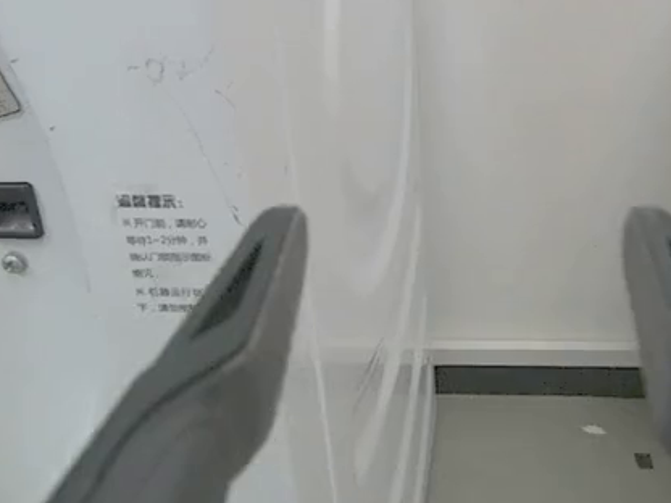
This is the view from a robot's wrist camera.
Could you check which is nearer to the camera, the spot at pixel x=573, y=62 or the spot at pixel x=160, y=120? the spot at pixel x=160, y=120
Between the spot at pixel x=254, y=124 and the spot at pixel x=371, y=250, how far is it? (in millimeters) 239 mm
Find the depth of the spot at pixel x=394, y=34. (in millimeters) 595 mm
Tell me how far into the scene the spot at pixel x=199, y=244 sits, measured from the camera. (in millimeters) 279 mm
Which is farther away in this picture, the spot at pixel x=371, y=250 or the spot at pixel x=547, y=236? the spot at pixel x=547, y=236
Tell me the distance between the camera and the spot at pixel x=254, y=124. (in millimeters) 270 mm
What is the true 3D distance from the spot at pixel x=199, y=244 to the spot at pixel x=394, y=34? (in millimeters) 366 mm
